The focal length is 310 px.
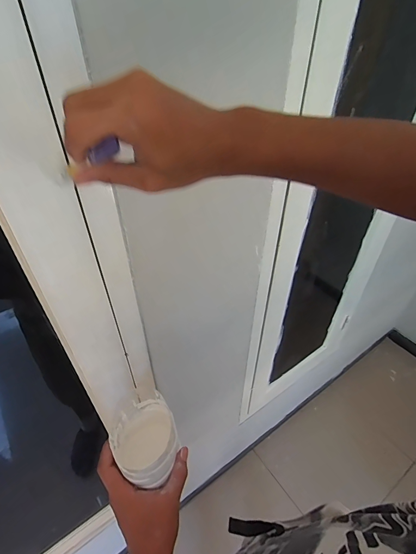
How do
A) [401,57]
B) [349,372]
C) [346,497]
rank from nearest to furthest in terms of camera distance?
[401,57] < [346,497] < [349,372]

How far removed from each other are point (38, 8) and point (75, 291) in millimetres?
313

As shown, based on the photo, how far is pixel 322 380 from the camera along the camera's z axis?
5.246ft

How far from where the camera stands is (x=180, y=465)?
0.410m

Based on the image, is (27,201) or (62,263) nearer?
(27,201)

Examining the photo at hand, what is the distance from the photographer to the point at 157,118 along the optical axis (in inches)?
8.52

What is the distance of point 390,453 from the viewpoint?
5.208ft

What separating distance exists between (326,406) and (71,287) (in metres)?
1.677

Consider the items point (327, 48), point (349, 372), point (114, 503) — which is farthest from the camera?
point (349, 372)

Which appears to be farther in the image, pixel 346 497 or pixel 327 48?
pixel 346 497

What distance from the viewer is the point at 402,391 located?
1777 millimetres

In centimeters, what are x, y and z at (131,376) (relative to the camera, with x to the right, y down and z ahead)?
(-15.7, 20.4, 64.5)

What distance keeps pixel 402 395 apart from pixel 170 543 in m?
1.819

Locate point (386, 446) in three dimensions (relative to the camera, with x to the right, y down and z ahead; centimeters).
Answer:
(91.3, 86.6, 160.2)

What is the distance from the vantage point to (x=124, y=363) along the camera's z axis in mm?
613

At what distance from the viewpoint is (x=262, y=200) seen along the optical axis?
0.613 m

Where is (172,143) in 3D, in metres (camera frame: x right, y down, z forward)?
(-0.026, -0.097, 0.229)

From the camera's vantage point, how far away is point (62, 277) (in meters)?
0.426

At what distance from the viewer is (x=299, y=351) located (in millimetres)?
1251

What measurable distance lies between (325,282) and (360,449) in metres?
1.097

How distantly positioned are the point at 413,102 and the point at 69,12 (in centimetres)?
86.0

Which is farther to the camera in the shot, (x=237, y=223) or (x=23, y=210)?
(x=237, y=223)

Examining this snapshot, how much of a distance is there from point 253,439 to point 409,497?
763 mm
